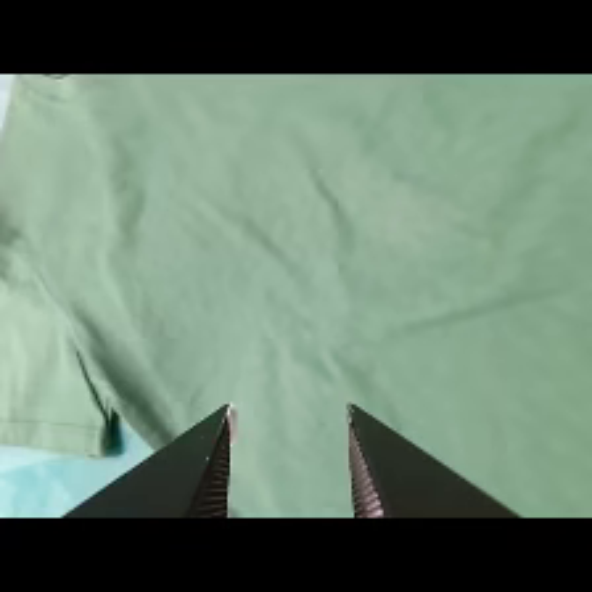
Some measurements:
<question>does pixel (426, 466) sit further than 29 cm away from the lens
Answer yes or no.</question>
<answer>no</answer>
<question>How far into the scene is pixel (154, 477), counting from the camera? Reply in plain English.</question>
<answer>It's roughly 12.1 cm from the lens.</answer>
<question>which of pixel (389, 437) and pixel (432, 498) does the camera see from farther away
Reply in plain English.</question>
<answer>That would be pixel (389, 437).</answer>
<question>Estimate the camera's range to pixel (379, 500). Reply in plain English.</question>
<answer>About 12.6 cm.</answer>
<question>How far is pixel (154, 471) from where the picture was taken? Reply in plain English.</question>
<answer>I'd say 12.3 cm.</answer>
